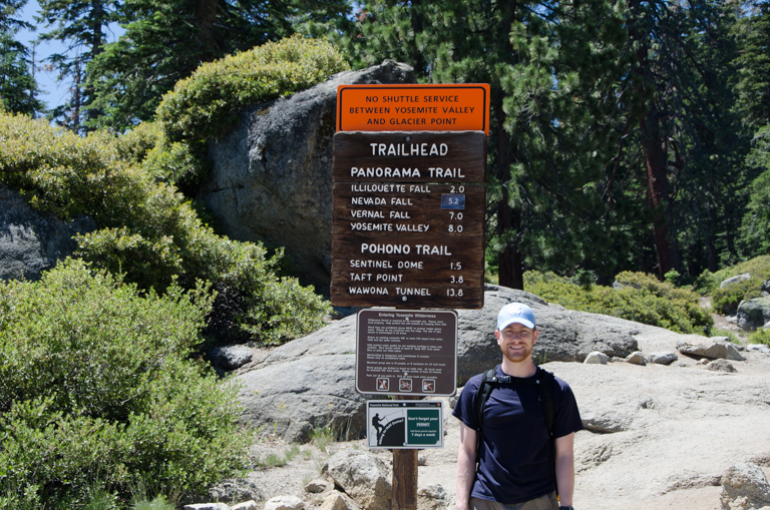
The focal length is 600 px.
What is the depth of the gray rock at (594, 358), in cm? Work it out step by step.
Opposite edges: (585, 357), (608, 358)
Physical size ≈ 28.8 cm
Size in pixels = √((608 - 585)² + (358 - 357)²) = 23 px
Depth = focal length × physical size / size in pixels = 600 × 28.8 / 23 = 751.3 cm
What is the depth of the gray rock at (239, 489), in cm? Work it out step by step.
Opposite edges: (208, 492), (260, 489)
Physical size ≈ 37.2 cm
Size in pixels = √((260 - 208)² + (492 - 489)²) = 52 px
Depth = focal length × physical size / size in pixels = 600 × 37.2 / 52 = 429.2 cm
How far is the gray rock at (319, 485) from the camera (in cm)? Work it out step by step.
Opposite edges: (304, 487), (334, 483)
Physical size ≈ 23.2 cm
Size in pixels = √((334 - 304)² + (487 - 483)²) = 30 px
Depth = focal length × physical size / size in pixels = 600 × 23.2 / 30 = 464.0 cm
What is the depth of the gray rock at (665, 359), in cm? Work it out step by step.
Opposite edges: (648, 357), (677, 359)
Physical size ≈ 39.3 cm
Size in pixels = √((677 - 648)² + (359 - 357)²) = 29 px
Depth = focal length × physical size / size in pixels = 600 × 39.3 / 29 = 813.1 cm
